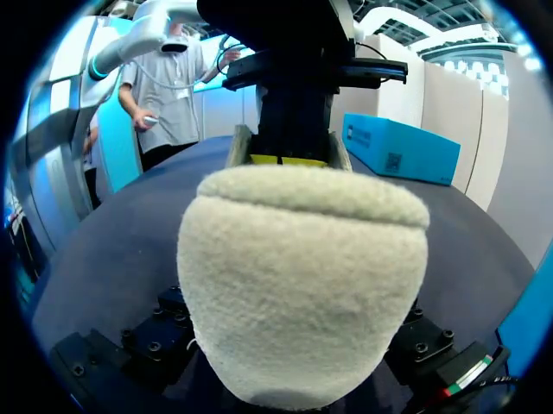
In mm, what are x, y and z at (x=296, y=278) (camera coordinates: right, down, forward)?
(1, 12, 31)

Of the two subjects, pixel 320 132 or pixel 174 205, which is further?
pixel 174 205

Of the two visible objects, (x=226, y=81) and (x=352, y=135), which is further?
(x=352, y=135)

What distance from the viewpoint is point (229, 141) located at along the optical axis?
73.3cm

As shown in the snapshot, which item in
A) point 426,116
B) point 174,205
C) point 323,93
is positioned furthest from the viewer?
point 426,116

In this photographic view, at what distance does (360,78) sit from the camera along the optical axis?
85mm

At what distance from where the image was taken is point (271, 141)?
0.344ft

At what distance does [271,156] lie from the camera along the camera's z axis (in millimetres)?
106

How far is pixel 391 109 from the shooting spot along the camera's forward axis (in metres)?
1.375

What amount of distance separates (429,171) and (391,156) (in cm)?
14.1

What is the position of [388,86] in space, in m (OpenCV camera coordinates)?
(0.947, -1.195, 1.229)

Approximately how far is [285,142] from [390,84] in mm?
1906

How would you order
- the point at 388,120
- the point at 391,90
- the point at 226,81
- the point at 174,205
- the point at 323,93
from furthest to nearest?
the point at 391,90, the point at 388,120, the point at 174,205, the point at 226,81, the point at 323,93

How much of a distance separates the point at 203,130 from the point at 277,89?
6.721 feet

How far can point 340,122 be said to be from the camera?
64.59 inches

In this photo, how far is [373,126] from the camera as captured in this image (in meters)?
0.396

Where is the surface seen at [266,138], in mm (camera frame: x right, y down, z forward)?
(-14, -46, 106)

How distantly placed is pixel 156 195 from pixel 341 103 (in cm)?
181.6

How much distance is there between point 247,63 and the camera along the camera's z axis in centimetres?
9.4

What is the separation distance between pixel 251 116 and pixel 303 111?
6.473ft

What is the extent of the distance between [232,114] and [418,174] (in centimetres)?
188.7

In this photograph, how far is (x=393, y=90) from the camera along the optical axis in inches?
49.80

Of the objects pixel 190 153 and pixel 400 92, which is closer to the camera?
pixel 190 153
